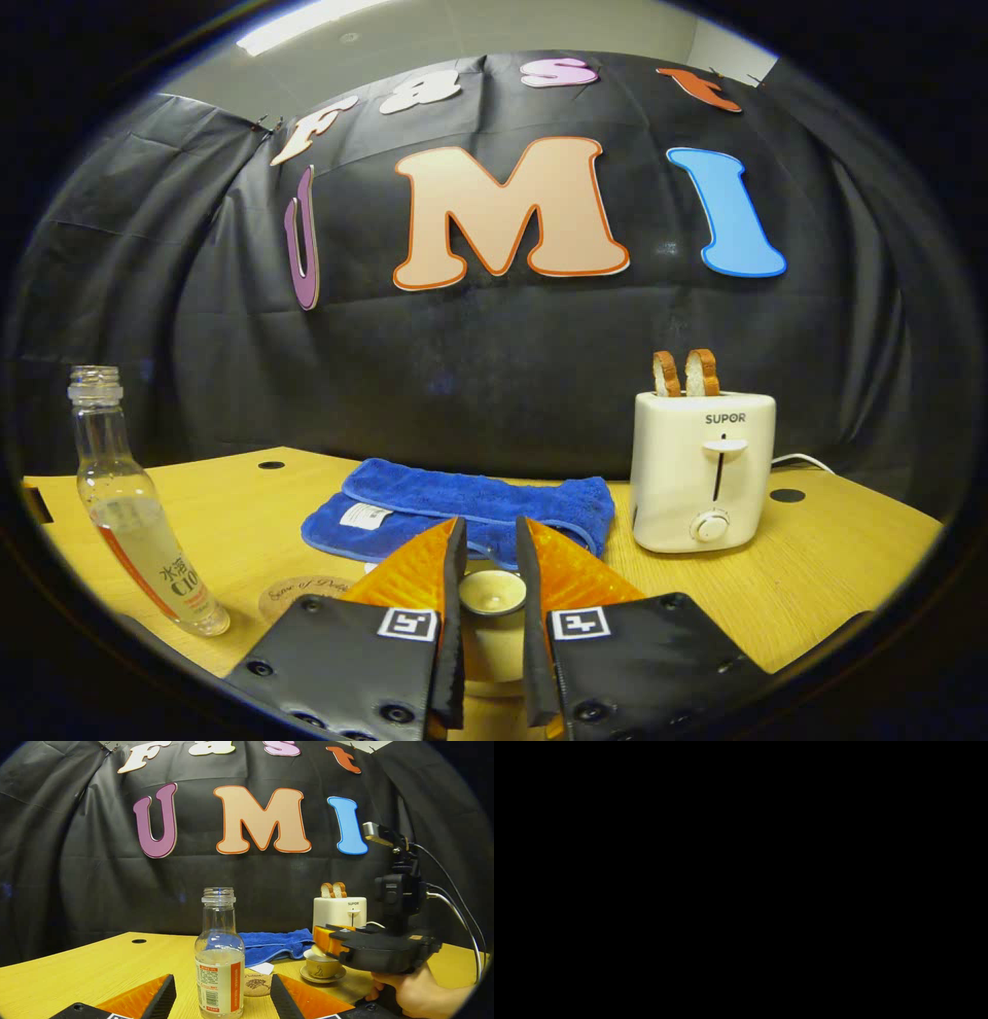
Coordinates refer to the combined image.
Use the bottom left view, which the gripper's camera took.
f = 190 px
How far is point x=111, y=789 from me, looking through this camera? 662 millimetres.
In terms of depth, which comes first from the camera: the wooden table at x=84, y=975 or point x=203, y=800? The wooden table at x=84, y=975.
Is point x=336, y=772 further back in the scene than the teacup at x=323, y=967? Yes.
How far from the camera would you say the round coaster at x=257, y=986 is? 296 millimetres.
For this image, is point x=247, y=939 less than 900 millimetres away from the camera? Yes.
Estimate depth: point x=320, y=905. 581 millimetres.
